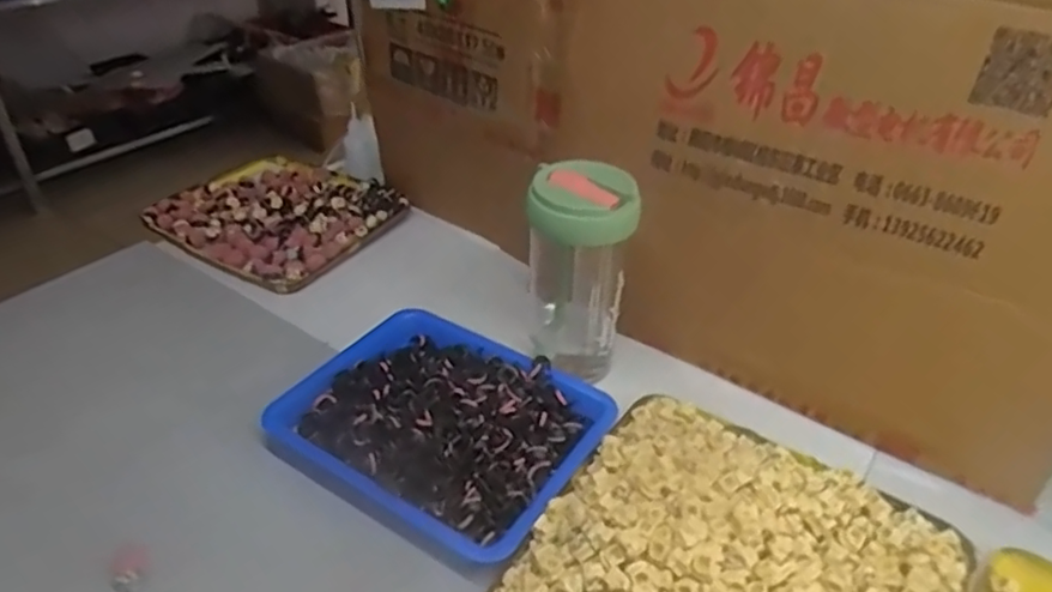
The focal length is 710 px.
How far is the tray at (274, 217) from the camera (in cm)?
80.8
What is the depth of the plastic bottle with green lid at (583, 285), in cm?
57.5
